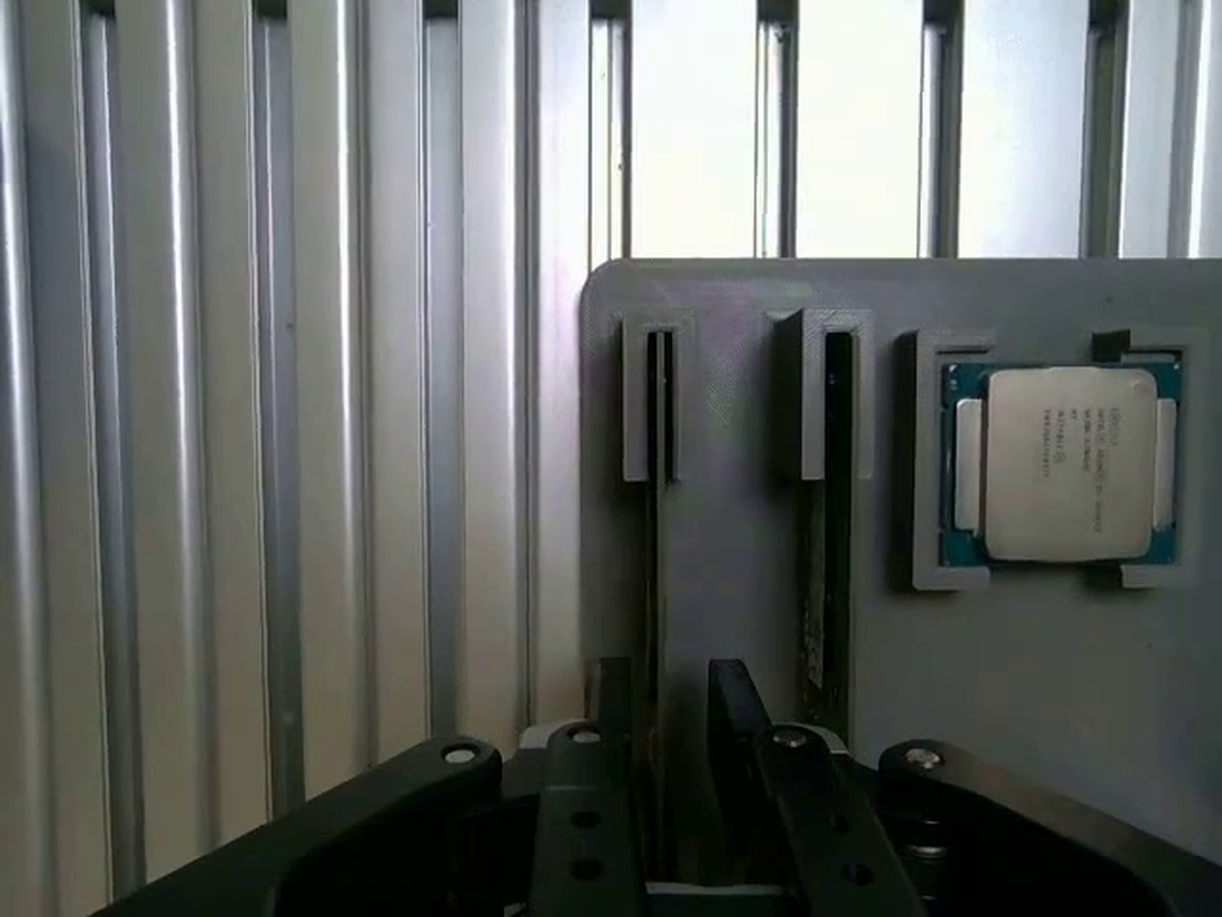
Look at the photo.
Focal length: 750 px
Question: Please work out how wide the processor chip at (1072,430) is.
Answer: Around 3.8 cm

